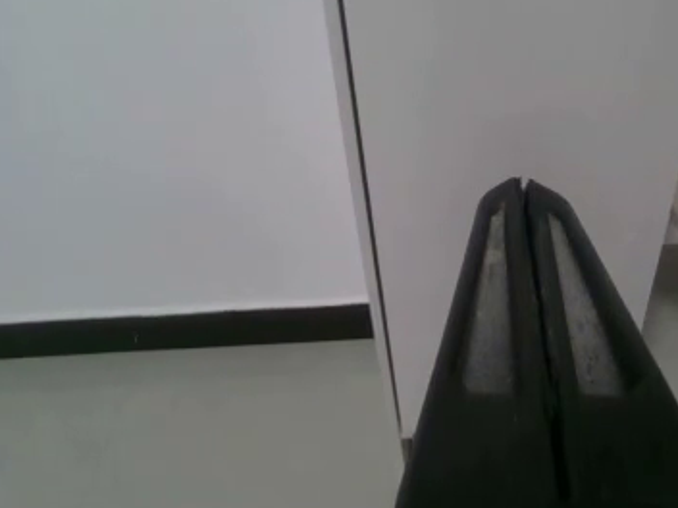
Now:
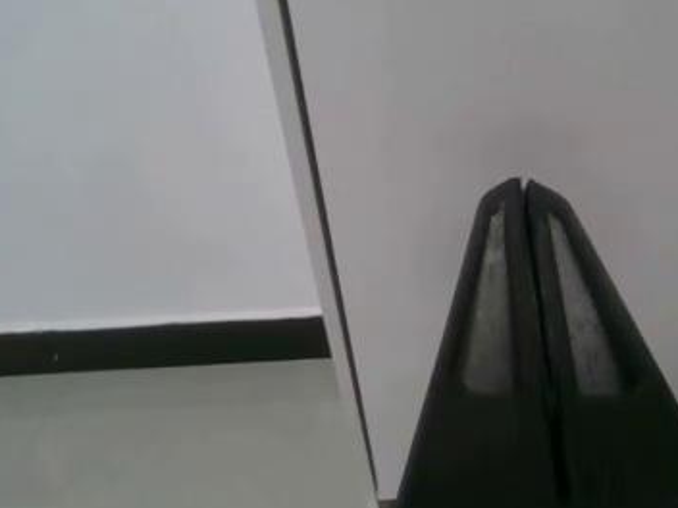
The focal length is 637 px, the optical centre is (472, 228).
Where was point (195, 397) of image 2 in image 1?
[251, 370]
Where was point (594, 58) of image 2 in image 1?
[550, 136]
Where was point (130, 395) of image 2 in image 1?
[198, 368]
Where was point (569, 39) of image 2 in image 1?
[534, 126]
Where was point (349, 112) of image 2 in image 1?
[401, 169]
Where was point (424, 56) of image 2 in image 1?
[447, 137]
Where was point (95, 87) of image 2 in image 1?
[189, 128]
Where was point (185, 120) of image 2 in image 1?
[255, 152]
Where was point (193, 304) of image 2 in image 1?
[251, 295]
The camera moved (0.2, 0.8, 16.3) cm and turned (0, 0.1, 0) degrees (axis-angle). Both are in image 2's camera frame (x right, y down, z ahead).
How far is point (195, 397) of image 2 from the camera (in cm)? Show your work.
Same point in image 1: (251, 370)
Lens distortion: small
With the camera's turn undone = (251, 370) rotated by (0, -0.1, 0) degrees = (250, 370)
Disparity in x = 250 − 195 = 55 px
Pixels from centre = 250 − 472 = -222 px
Depth = (focal length × move right − pixels from centre × move ahead) ÷ disparity = (637 × 0.2 − (-222) × 16.3) ÷ 55 = (127.4 − (-3618.6)) ÷ 55 = 3746 ÷ 55 = 68.1 cm
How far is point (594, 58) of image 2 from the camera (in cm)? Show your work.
Same point in image 1: (550, 136)
Lens distortion: small
With the camera's turn undone = (550, 136) rotated by (0, -0.1, 0) degrees = (549, 136)
Disparity in y = 136 − 58 = 78 px
Pixels from centre = 136 − 228 = -92 px
Depth = (focal length × move down − pixels from centre × move ahead) ÷ disparity = (637 × 0.8 − (-92) × 16.3) ÷ 78 = (509.6 − (-1499.6)) ÷ 78 = 2009.2 ÷ 78 = 25.8 cm
